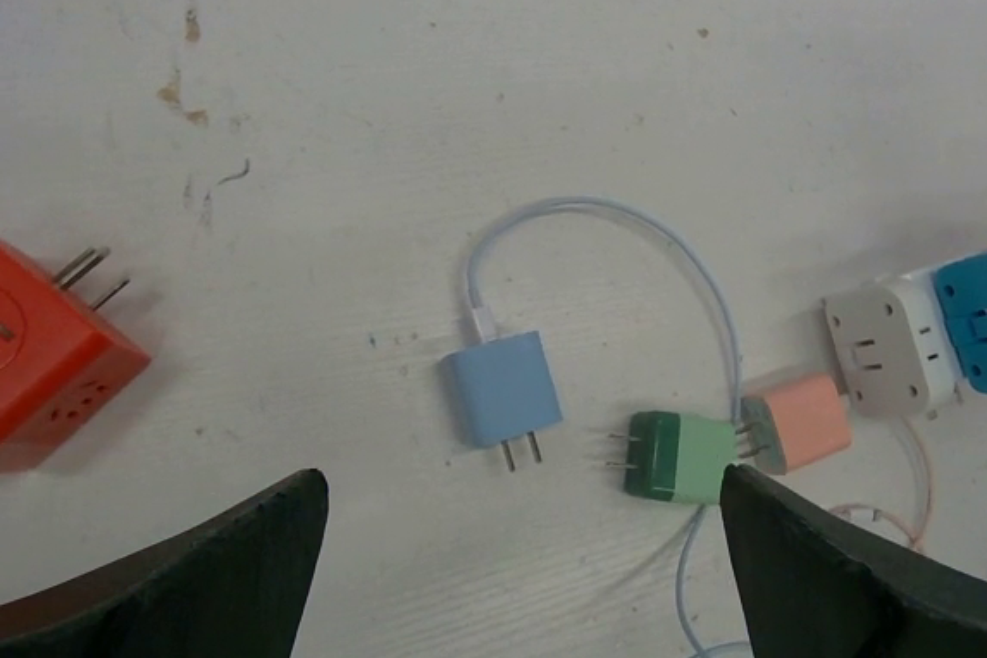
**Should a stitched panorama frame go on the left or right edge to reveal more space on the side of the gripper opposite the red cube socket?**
right

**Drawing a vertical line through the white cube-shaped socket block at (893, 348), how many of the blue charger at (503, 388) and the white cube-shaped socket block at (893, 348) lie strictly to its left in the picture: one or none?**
one

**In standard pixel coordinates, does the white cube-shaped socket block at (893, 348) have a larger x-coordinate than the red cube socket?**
yes

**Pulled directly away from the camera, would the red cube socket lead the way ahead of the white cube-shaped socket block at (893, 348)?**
no

